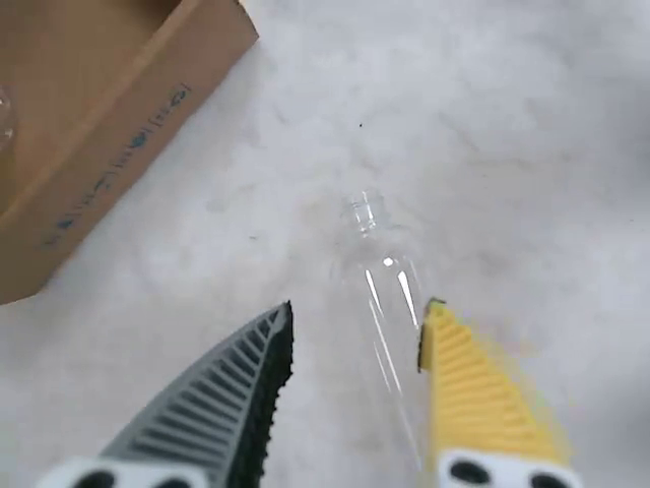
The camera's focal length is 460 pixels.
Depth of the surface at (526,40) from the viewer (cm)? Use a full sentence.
Looking through the camera, the surface at (526,40) is about 19.1 centimetres away.
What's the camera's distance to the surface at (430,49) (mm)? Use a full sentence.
The distance between the lens and the surface at (430,49) is 198 millimetres.
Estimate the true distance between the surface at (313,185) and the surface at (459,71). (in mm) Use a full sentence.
The distance from the surface at (313,185) to the surface at (459,71) is 79 millimetres.
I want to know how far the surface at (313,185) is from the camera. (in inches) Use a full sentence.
Seen from the camera, the surface at (313,185) lies at a depth of 8.3 inches.
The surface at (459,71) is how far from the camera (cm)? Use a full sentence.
From where the picture was taken, the surface at (459,71) is about 19.6 centimetres away.
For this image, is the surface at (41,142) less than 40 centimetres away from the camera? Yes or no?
Yes
